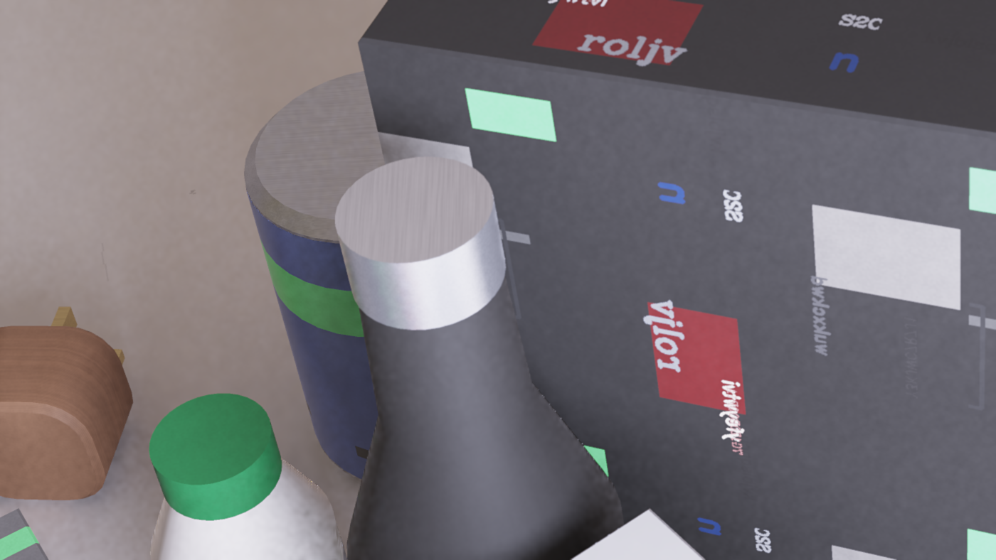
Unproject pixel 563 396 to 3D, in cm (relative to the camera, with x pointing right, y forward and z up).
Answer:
(1.4, 49.4, -2.6)

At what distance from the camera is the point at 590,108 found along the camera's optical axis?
16.95 inches

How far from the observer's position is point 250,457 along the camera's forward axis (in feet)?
1.758

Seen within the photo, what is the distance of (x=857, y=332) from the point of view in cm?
44.4

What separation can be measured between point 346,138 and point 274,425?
0.118m

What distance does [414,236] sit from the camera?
1.361 feet

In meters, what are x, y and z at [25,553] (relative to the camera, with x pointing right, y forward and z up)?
(-0.125, 0.594, -0.072)

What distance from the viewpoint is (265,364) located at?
731 millimetres

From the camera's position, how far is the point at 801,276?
439 millimetres

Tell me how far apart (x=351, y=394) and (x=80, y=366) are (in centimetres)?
8.9

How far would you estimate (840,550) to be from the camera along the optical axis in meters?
0.492

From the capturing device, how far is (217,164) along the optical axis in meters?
0.810

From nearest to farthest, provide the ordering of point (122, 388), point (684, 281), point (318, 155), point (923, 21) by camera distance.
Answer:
point (923, 21), point (684, 281), point (318, 155), point (122, 388)

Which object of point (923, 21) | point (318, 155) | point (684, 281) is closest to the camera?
point (923, 21)

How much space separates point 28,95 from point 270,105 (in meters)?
0.098

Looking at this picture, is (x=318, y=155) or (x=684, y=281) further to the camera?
(x=318, y=155)

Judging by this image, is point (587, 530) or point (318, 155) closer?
point (587, 530)

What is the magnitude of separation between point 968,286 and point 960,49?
0.045 metres

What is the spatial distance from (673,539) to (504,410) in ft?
0.139

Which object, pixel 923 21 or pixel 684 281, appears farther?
pixel 684 281

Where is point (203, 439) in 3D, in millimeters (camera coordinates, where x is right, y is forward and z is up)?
(-71, 542, -38)

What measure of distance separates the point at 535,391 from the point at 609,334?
0.081 ft

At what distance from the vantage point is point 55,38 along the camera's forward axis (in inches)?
34.73
